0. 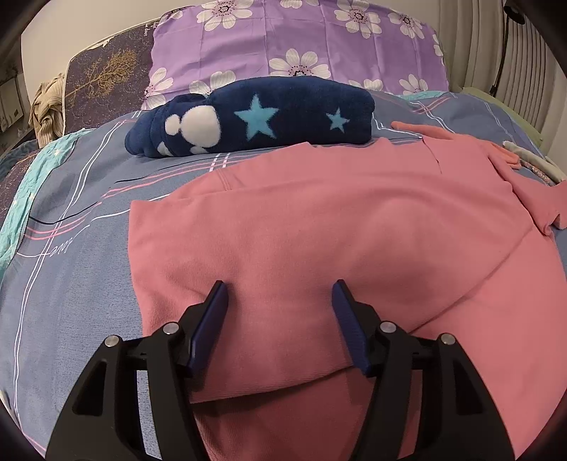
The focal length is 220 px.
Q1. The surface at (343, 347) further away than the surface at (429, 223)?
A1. No.

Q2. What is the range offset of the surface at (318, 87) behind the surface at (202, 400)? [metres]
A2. About 0.152 meters.

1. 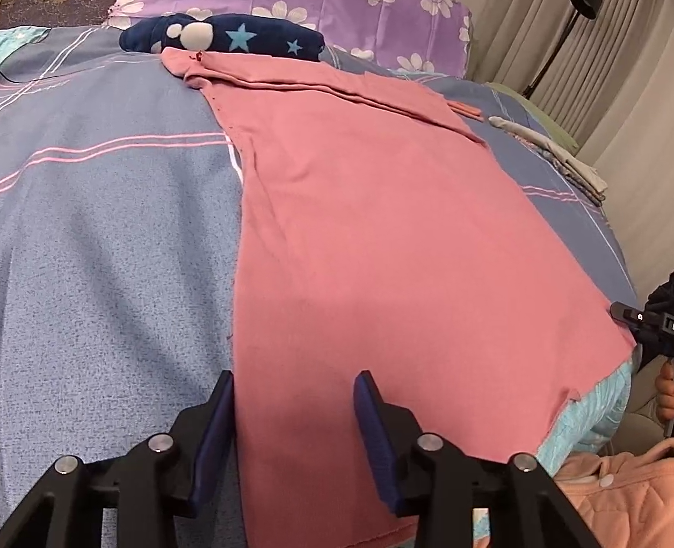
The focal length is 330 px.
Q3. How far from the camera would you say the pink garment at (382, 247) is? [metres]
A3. About 0.189 meters.

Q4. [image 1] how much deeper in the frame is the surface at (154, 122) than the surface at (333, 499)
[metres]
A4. About 0.128 meters.

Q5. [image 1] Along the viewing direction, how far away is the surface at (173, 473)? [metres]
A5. About 0.061 meters.

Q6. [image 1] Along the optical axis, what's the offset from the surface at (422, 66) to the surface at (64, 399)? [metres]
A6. About -1.121 meters.

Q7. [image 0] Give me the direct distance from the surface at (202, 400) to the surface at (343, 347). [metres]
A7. About 0.069 meters.

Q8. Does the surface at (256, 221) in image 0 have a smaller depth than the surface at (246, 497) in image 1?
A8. No.

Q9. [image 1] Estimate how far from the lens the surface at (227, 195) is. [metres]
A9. About 0.184 meters.

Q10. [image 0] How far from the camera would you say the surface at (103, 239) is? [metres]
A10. About 0.159 meters.

